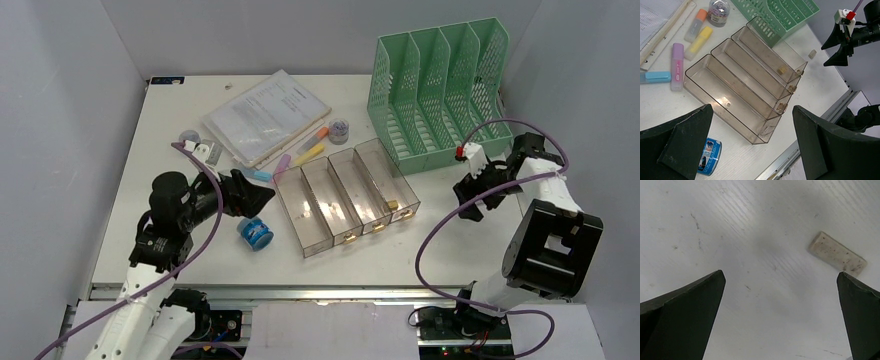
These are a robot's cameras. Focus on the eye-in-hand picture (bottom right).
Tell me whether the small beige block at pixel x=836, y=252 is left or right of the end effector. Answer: right
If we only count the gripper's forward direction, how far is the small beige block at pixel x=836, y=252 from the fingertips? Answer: 3.8 centimeters
